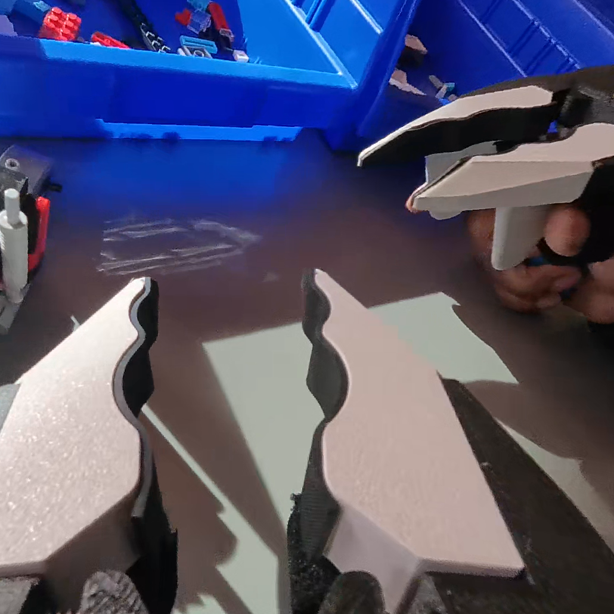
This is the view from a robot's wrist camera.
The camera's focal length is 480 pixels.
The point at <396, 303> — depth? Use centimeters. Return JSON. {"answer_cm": 27.3}
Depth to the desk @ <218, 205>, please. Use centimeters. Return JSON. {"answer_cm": 24.8}
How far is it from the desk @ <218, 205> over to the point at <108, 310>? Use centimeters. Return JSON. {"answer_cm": 14.8}
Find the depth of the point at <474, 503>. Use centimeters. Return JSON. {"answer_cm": 7.3}
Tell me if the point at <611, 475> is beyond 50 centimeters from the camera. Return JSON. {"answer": false}
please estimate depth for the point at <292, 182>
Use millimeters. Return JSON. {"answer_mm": 291}
